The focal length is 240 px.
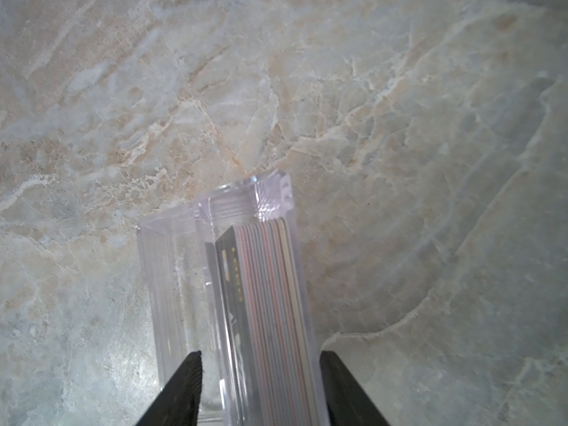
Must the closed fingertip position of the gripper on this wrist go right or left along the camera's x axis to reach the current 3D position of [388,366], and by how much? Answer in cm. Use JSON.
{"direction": "right", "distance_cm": 6.2}

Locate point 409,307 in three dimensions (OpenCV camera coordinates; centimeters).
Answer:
(6.0, 4.4, 12.0)

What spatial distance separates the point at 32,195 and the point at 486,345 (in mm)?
290

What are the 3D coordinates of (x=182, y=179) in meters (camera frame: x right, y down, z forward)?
(-0.064, -0.019, 0.144)

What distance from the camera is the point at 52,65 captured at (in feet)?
0.556

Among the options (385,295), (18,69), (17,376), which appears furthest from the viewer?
(18,69)

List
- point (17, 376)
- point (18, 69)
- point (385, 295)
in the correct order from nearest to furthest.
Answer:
point (385, 295) < point (17, 376) < point (18, 69)

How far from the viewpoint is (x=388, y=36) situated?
138 mm

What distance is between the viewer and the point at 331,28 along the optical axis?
0.142 m

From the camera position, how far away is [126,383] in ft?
0.438

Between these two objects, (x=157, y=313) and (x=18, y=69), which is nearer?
(x=157, y=313)

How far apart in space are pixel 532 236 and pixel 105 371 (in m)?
0.240

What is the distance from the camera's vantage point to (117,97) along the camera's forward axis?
15.8 centimetres

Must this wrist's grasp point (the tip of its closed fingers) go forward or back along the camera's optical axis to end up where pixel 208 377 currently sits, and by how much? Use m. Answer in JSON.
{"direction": "forward", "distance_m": 0.038}

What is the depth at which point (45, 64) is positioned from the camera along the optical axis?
17.1 centimetres

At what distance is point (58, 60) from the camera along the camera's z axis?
0.169m

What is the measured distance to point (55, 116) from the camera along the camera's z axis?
0.164 metres

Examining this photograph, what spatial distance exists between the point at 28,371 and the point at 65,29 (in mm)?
235

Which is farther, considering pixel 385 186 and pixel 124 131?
pixel 124 131

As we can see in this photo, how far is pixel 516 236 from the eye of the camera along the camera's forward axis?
0.119 metres

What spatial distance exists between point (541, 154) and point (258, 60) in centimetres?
14.5

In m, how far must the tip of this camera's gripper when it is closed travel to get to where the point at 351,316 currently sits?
0.056

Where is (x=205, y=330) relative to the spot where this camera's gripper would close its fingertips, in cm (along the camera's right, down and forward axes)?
(-3.5, 0.7, 4.1)

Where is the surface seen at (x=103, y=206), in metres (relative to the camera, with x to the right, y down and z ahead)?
(-0.122, -0.004, 0.150)

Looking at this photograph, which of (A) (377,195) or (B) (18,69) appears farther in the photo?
(B) (18,69)

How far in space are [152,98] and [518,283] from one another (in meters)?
0.219

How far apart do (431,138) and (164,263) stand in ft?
0.522
